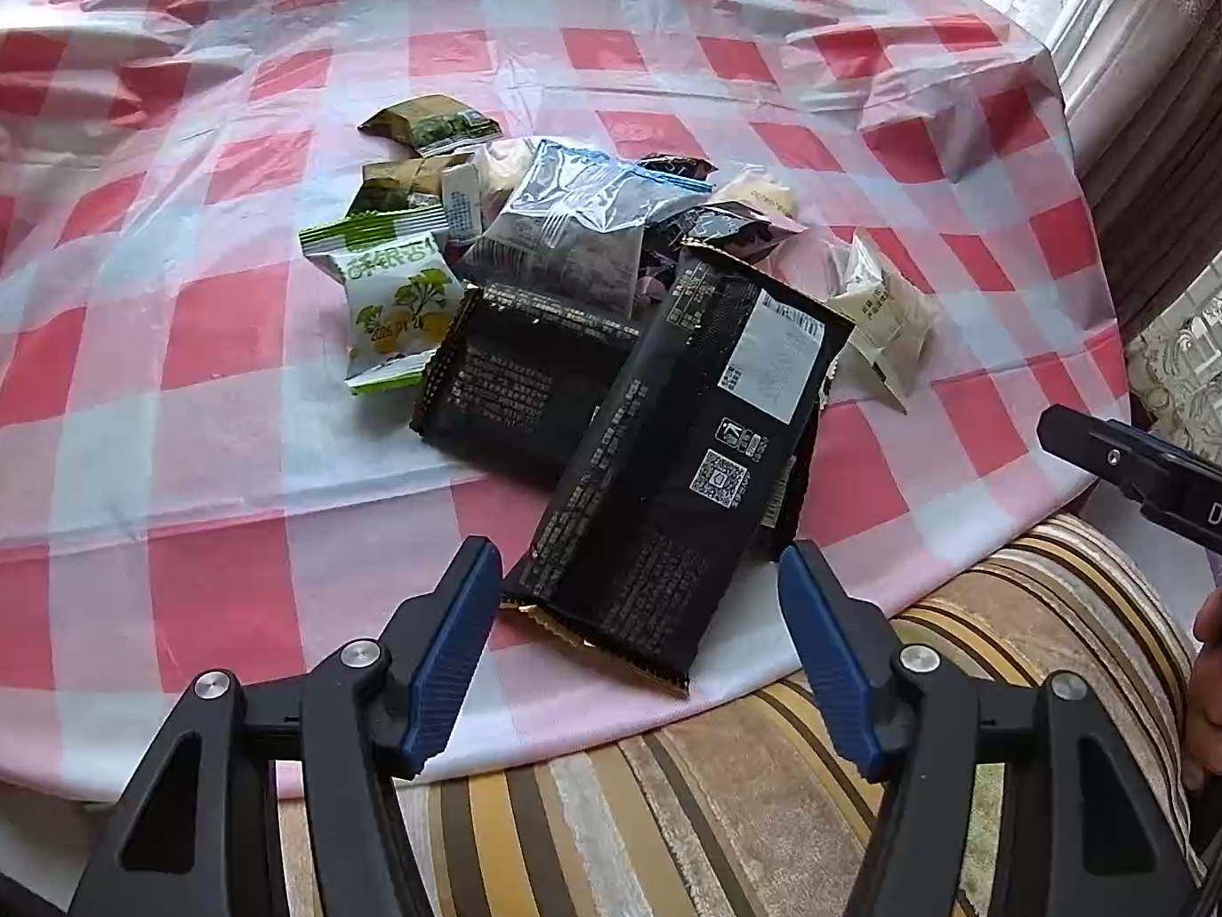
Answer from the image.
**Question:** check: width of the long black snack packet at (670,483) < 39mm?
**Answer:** no

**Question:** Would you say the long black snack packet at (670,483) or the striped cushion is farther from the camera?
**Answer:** the long black snack packet

